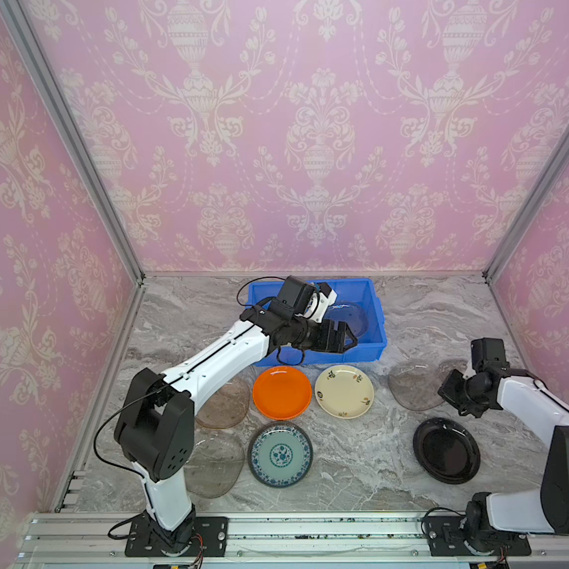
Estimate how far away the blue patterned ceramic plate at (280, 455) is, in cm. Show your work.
Edge pixels: (247, 455), (313, 455)
Actual size ~ 15.2 cm
Apparent size = 313 - 247 = 66 px
Focal length ~ 370 px
Distance from the camera = focal length * actual size / apparent size = 370 * 15.2 / 66 = 85.2 cm
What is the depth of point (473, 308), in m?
1.145
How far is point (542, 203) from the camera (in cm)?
101.9
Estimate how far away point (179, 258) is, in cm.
123.3
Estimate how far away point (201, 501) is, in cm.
80.1
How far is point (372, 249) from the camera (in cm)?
120.0
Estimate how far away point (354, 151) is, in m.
0.942
